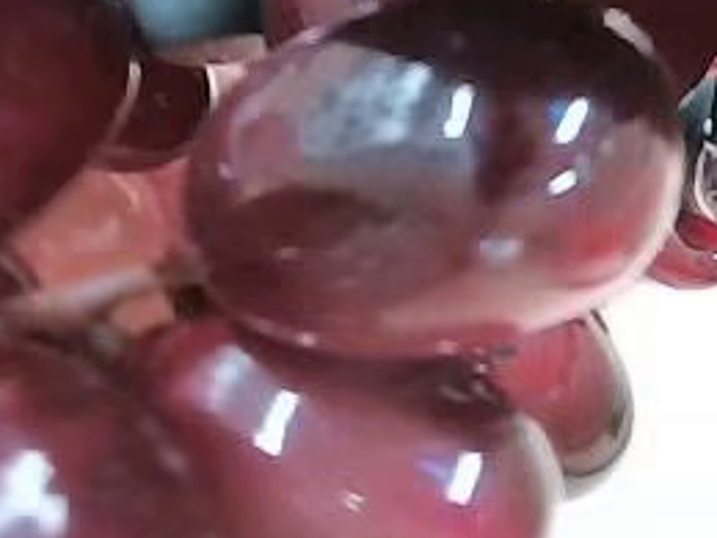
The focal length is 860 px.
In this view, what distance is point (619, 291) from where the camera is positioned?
7.9 cm

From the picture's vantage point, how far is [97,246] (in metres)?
0.099

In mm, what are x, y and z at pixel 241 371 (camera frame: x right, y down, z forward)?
(-10, 9, 83)

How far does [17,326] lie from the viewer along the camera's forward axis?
0.087 metres

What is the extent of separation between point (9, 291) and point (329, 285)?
0.118 ft

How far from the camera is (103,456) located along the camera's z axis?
0.075 meters

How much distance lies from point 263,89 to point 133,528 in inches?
1.49

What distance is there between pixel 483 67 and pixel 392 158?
0.010 meters

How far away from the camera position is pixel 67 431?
0.075m

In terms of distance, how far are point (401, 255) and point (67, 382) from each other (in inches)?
1.22

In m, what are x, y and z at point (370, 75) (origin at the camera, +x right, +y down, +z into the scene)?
(0.001, -0.016, 0.072)

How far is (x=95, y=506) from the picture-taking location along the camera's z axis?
0.072m

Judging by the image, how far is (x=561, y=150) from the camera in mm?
68

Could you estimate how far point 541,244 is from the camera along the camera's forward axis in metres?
0.070

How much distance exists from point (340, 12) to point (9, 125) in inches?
1.25

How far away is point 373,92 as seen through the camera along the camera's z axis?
72 millimetres

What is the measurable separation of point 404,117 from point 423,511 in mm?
36

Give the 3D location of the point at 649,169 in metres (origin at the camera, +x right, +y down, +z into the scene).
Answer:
(0.025, -0.009, 0.071)
